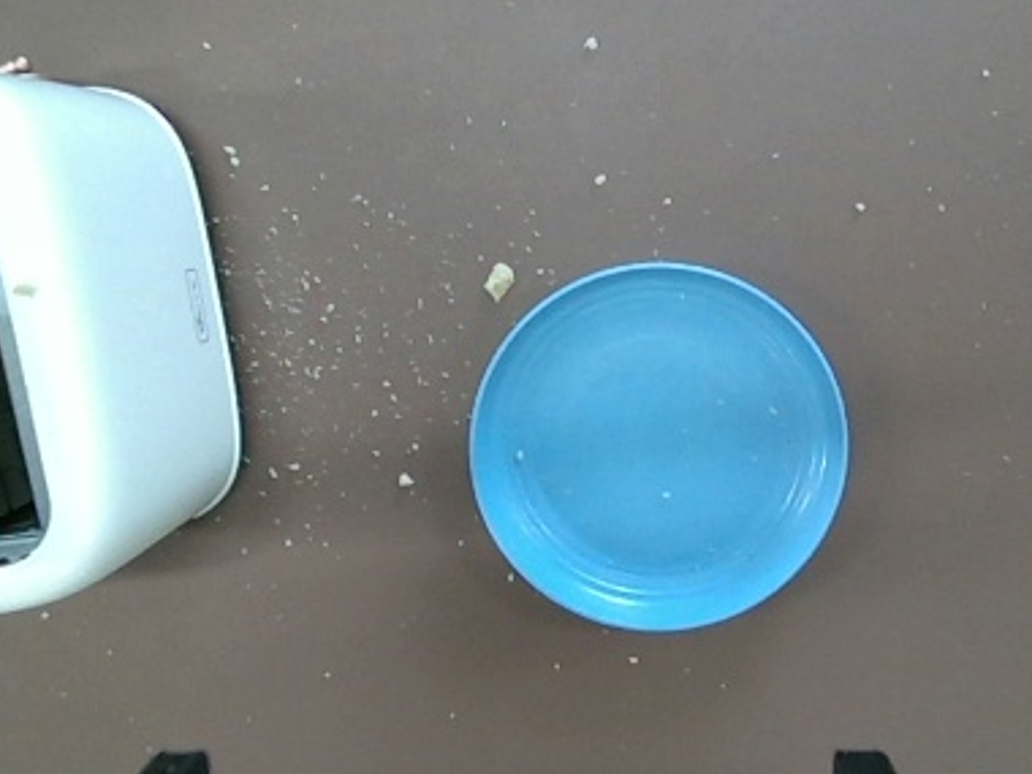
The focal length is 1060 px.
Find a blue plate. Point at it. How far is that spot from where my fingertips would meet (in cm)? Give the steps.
Where the fingertips would meet: at (527, 773), depth: about 16.4 cm
Blue plate: at (658, 430), depth: about 56.6 cm
Ahead = object depth - fingertip depth = 56.6 - 16.4 = 40.2 cm
Right of the fingertips: about 4.5 cm
Down from the fingertips: about -3.3 cm
Straight-line distance = sqrt(ahead^2 + right^2 + down^2) = sqrt(40.2^2 + 4.5^2 + (-3.3)^2) = 40.6 cm
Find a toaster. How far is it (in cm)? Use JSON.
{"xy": [25, 213], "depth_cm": 40.1}
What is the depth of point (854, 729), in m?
0.599
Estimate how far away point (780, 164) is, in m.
0.549
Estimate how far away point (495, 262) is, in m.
0.560
